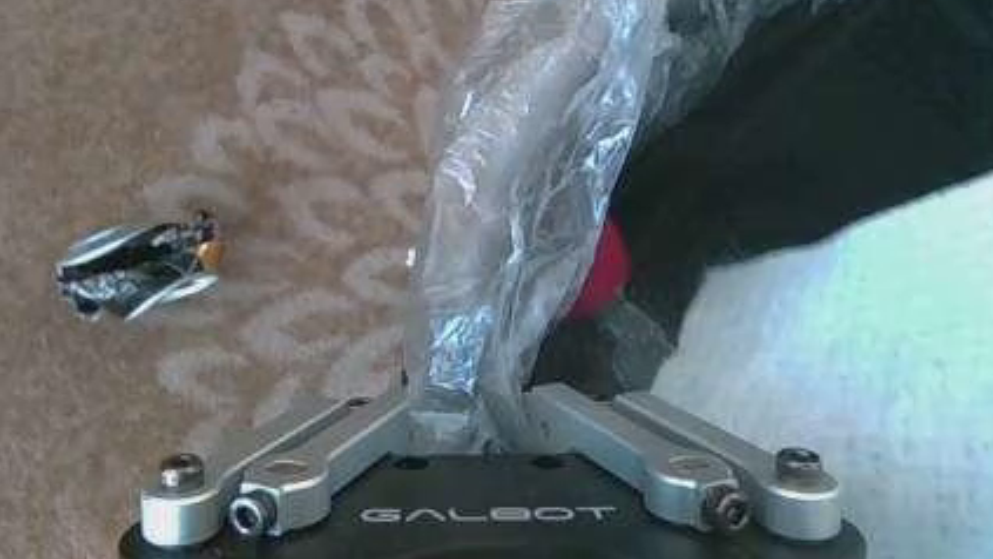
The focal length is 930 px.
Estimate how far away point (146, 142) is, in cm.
52.7
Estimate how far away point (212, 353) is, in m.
0.483
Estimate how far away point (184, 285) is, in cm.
45.5
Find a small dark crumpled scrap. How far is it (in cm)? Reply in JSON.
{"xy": [137, 268], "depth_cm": 44.0}
